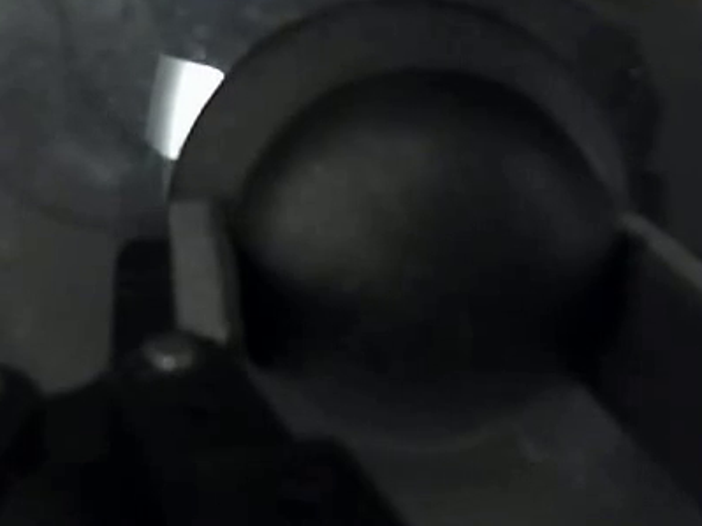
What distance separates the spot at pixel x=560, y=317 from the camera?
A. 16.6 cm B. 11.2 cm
A

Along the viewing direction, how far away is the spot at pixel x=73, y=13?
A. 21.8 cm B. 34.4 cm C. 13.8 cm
A

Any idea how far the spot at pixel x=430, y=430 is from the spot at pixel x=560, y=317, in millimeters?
22 mm

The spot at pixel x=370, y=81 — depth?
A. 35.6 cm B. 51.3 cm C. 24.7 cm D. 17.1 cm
D

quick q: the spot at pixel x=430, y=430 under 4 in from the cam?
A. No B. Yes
A

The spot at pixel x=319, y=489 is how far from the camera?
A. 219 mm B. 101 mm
B

